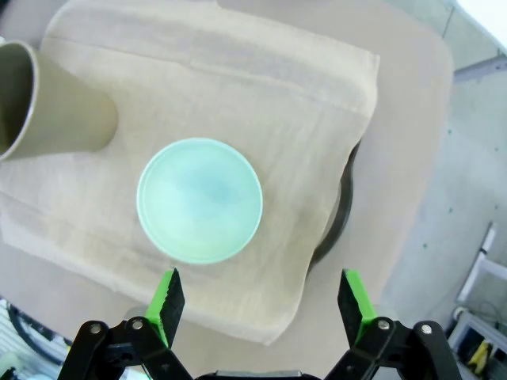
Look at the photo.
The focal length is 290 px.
the mint bowl at 198,199 est. width (cm): 11.4
measured depth of the mint bowl at 198,199 (cm): 27.0
